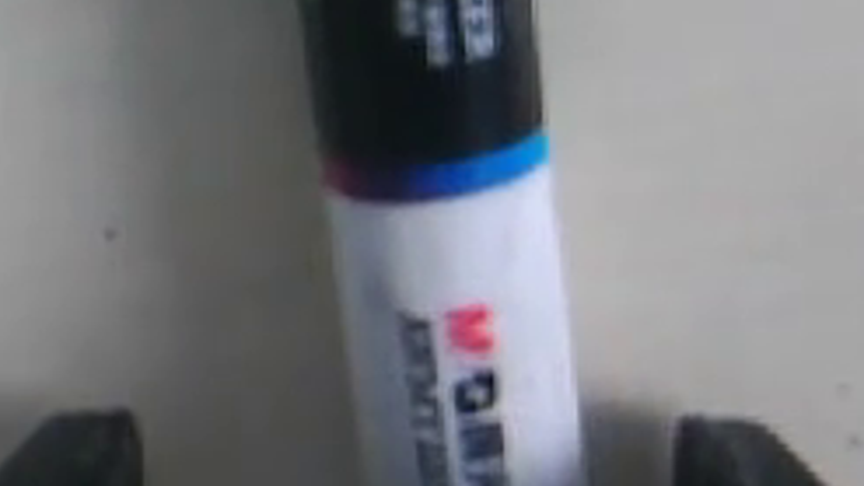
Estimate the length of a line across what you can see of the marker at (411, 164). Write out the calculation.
Real span ≈ 1.3 cm
Opposite edges: (324, 174), (546, 150)
Apparent span = sqrt((546 - 324)^2 + (174 - 150)^2) = 223 px
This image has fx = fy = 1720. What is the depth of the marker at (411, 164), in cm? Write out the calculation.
Depth = focal length * real span / apparent span = 1720 * 1.3 / 223 = 10.0 cm
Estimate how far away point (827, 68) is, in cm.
11.4
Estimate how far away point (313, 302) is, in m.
0.12
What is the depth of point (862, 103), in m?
0.12
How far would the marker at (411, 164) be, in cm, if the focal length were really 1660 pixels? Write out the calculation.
Depth = focal length * real span / apparent span = 1660 * 1.3 / 223 = 9.7 cm
